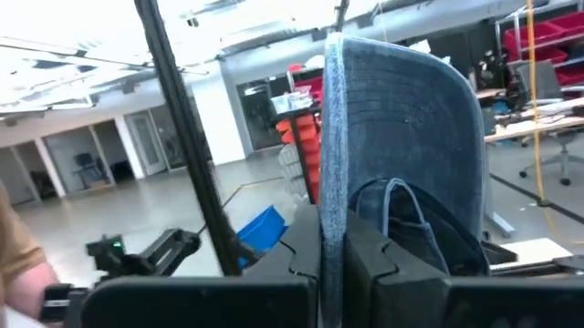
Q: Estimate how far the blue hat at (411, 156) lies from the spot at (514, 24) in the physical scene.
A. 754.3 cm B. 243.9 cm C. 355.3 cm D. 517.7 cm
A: D. 517.7 cm
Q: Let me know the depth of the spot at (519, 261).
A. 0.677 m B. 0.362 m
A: A. 0.677 m
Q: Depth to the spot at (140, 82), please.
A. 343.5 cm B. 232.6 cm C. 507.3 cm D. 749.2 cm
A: C. 507.3 cm
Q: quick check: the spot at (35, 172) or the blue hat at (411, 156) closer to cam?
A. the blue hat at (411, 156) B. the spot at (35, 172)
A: A. the blue hat at (411, 156)
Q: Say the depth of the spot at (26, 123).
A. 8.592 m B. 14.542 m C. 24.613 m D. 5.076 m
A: D. 5.076 m
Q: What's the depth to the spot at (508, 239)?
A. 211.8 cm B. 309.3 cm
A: A. 211.8 cm
